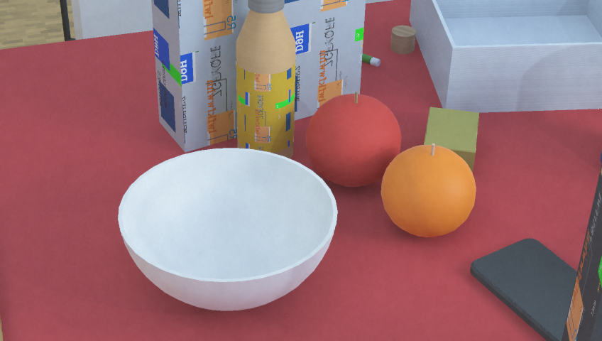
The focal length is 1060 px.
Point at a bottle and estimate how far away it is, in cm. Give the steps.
Position in the image: (265, 79)
Edge pixels: (236, 79), (294, 79)
Size in the image = 294 − 236 = 58 px
True size ≈ 4.9 cm
Distance from the camera = focal length × true size ÷ size in the image = 1060 × 4.9 ÷ 58 = 89.6 cm
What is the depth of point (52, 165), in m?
0.925
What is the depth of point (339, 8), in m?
0.949
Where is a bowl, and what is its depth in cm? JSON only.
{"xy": [228, 226], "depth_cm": 84.6}
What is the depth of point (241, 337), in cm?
75.8
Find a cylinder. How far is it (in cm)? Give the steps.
Position in the image: (402, 39)
Edge pixels: (401, 53), (404, 25)
Size in the image = √((404 − 401)² + (53 − 25)²) = 28 px
True size ≈ 3.0 cm
Distance from the camera = focal length × true size ÷ size in the image = 1060 × 3.0 ÷ 28 = 113.6 cm
